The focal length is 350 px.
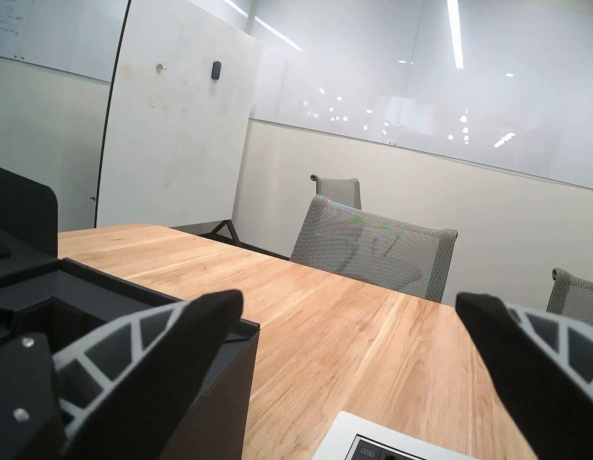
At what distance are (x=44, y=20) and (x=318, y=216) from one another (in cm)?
179.4

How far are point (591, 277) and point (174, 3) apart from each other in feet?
10.087

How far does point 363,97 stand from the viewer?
2537mm

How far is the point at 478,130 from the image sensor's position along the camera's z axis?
7.167 ft

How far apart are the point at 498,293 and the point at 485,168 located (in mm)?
906

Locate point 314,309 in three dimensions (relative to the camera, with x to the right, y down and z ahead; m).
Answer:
(0.033, 0.158, 0.684)

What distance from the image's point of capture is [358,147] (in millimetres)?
2598

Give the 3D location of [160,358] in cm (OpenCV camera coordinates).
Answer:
(-3.2, 3.0, 8.1)

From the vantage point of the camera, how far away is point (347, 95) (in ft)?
8.507

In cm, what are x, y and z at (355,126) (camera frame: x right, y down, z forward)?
(44.5, -81.0, 259.4)

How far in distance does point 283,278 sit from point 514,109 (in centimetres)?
217.3

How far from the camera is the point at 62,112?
71.77 inches

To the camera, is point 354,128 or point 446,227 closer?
point 446,227

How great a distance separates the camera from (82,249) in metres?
0.757

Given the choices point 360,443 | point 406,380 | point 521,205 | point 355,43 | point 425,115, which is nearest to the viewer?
point 360,443

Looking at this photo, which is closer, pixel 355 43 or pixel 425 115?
pixel 425 115

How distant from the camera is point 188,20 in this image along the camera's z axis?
2.019 metres

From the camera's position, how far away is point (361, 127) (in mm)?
2573

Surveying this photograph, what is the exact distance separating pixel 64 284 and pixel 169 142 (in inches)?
83.57

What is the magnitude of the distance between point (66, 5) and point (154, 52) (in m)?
0.542

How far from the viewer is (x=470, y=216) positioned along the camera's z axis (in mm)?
2275

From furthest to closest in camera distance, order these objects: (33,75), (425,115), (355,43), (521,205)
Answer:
1. (355,43)
2. (425,115)
3. (521,205)
4. (33,75)

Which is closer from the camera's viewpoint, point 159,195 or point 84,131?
point 84,131
